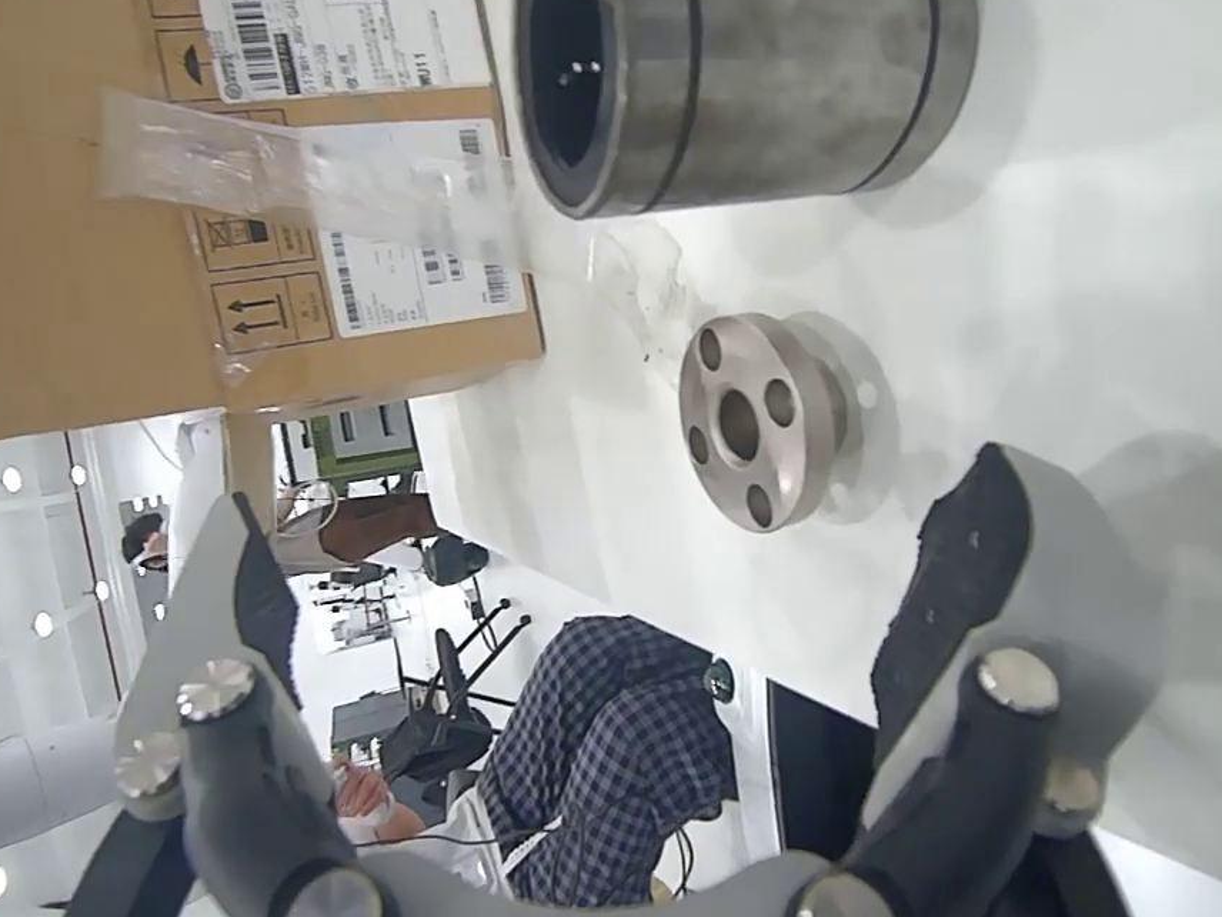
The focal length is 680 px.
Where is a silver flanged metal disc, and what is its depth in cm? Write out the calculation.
Position in the image: (760, 407)
Edges: (763, 316), (763, 532)
Apparent size = 532 - 316 = 216 px
True size ≈ 5.3 cm
Distance from the camera = focal length · true size / apparent size = 680 · 5.3 / 216 = 16.7 cm
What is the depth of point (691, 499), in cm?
25.4
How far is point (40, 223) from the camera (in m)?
0.249
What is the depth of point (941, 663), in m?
0.081
